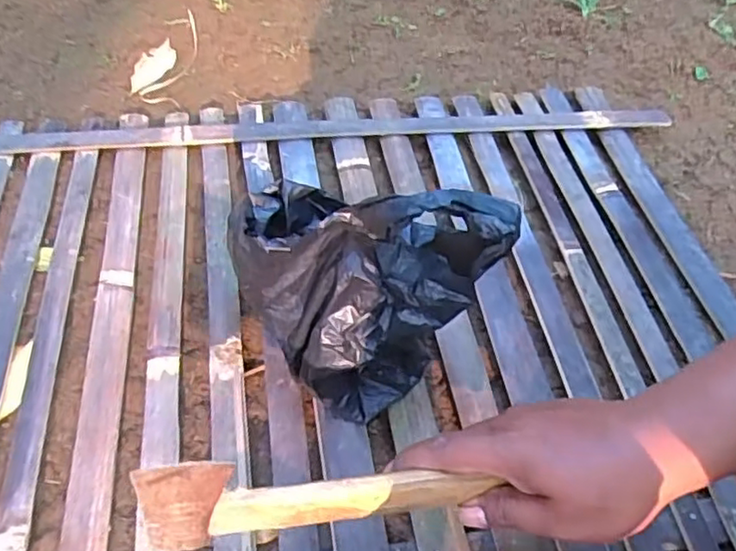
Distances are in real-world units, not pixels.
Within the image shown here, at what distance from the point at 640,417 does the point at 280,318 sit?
10.01 inches

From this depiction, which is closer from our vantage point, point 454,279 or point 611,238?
point 454,279

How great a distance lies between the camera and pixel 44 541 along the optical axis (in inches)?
17.57

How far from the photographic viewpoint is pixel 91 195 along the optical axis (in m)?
0.651

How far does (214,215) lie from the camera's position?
0.635 m

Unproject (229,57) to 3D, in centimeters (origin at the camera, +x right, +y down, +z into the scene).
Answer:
(-18.1, -28.6, 83.7)

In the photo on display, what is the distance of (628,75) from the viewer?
0.872 metres

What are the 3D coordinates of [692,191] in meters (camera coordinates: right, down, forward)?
(0.369, -0.096, 0.728)

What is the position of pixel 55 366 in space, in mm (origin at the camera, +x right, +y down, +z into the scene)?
(-252, 73, 516)

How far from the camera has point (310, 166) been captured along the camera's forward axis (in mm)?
681

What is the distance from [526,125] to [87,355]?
20.79 inches

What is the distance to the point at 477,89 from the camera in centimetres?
83.0

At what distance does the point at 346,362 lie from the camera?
453 millimetres

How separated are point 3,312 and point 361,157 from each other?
37.8 cm

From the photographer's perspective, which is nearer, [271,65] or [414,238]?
[414,238]

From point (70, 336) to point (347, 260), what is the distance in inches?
11.32

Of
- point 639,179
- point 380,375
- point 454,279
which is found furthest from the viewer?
point 639,179

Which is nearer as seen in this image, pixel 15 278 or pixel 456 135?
pixel 15 278

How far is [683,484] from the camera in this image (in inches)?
13.22

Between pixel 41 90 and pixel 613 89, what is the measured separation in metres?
0.716

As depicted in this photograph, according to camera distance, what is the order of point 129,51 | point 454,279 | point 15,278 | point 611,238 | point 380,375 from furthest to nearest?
point 129,51, point 611,238, point 15,278, point 380,375, point 454,279

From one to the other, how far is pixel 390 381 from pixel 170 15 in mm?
650

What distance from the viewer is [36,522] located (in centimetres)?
45.3
